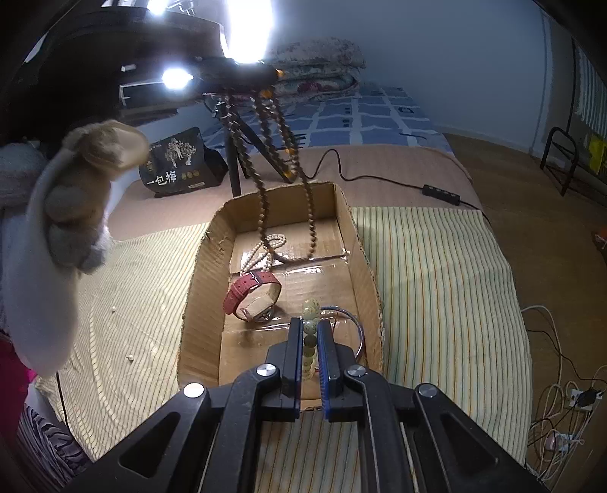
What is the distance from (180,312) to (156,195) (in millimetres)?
446

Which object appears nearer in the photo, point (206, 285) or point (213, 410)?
point (213, 410)

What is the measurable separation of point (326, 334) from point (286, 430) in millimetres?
155

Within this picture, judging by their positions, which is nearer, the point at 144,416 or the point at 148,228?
the point at 144,416

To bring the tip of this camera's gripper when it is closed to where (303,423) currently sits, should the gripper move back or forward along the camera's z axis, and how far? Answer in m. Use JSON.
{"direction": "forward", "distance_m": 0.055}

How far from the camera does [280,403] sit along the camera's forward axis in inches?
2.51

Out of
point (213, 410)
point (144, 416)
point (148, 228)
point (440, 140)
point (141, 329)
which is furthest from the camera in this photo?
point (440, 140)

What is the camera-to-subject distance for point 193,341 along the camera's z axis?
20.4cm

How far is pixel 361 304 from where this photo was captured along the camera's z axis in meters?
0.230

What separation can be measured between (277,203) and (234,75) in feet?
0.721

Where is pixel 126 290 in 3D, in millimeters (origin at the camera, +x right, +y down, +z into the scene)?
(-329, 49, 336)

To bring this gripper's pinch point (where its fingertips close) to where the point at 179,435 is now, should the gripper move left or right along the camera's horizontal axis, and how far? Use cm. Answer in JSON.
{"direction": "left", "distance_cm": 3.3}

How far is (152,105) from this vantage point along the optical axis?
10.7 centimetres

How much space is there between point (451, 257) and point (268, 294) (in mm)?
235

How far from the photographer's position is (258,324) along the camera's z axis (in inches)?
9.99

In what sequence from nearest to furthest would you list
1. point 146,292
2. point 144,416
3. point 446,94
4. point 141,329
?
point 144,416 < point 141,329 < point 146,292 < point 446,94

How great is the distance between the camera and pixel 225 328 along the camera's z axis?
257mm

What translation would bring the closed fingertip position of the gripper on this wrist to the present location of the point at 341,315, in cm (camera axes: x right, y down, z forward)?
(3.8, 1.9, 11.3)

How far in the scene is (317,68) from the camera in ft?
2.504

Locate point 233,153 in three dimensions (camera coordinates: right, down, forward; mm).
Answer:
(-122, -188, 354)

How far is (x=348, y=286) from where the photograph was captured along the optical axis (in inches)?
10.50

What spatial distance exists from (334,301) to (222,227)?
18.5 centimetres

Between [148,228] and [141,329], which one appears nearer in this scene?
[141,329]

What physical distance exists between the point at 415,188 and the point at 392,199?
0.196 feet

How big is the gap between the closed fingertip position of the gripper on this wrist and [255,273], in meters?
0.117

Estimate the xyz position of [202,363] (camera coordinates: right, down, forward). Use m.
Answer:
(-0.103, 0.100, 0.204)

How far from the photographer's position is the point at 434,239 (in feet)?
0.929
